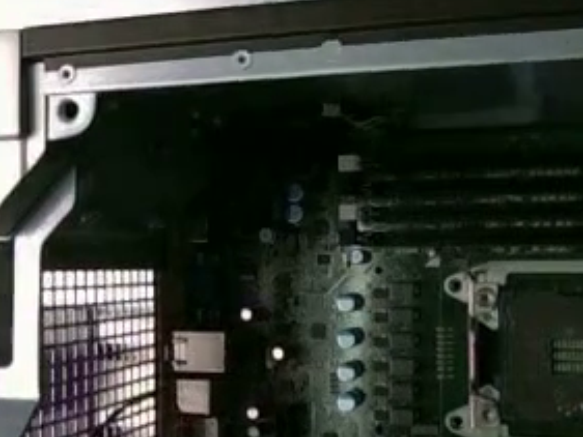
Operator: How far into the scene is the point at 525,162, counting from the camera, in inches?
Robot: 12.0 in.
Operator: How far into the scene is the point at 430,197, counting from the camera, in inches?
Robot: 12.4 in.
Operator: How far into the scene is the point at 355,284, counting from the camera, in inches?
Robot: 12.9 in.
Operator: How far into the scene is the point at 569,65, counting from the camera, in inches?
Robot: 7.1 in.
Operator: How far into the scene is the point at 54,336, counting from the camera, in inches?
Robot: 9.4 in.
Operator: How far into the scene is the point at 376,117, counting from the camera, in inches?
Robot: 12.1 in.
